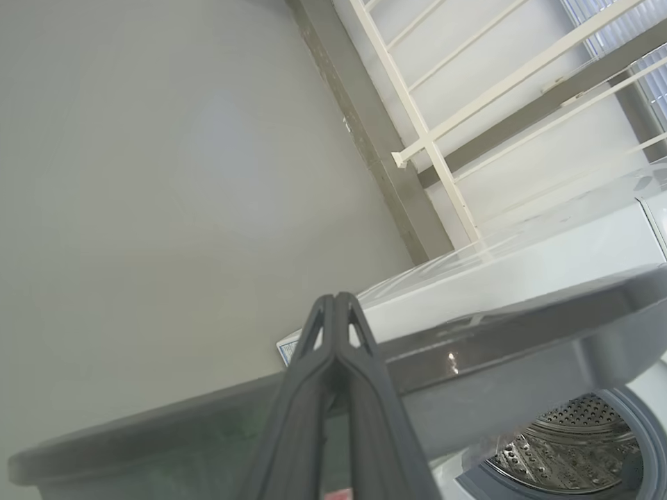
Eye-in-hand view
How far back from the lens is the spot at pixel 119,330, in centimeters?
56 centimeters

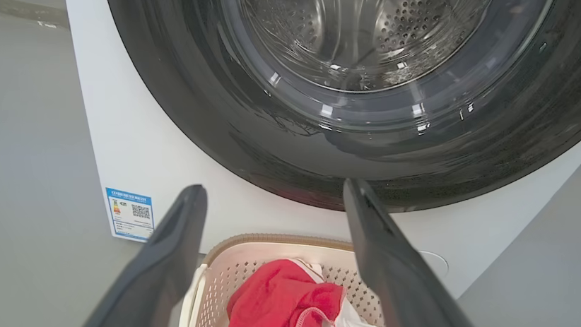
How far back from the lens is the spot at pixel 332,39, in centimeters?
35 centimeters

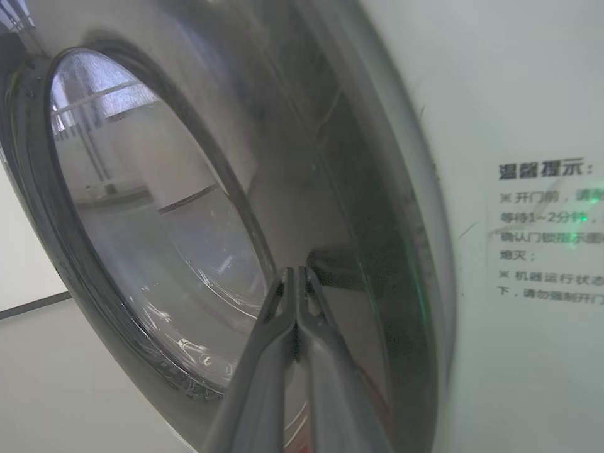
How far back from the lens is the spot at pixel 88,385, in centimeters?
75 centimeters

